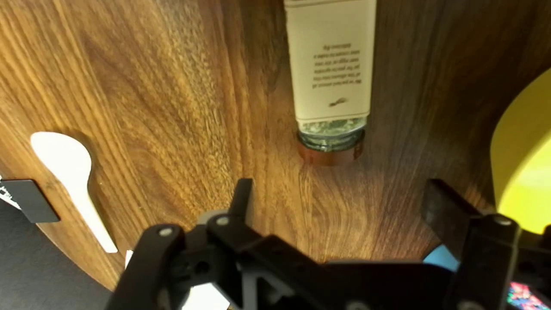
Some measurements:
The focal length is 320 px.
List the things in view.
Labelled jar, white spoon, yellow object, black gripper, wooden table
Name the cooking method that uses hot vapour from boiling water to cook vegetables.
Steaming
In this photo, does point x=437, y=205 lie less than 3.8 inches from the point the shot was taken from? Reply YES or NO.
NO
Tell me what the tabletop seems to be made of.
Brown grained wood
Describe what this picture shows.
A black robotic gripper hovers over a wooden table with a labelled glass spice jar, a white spoon and a yellow object at the right edge.
The jar seen at x=332, y=64 is how far from the camera (inches)?
6.3
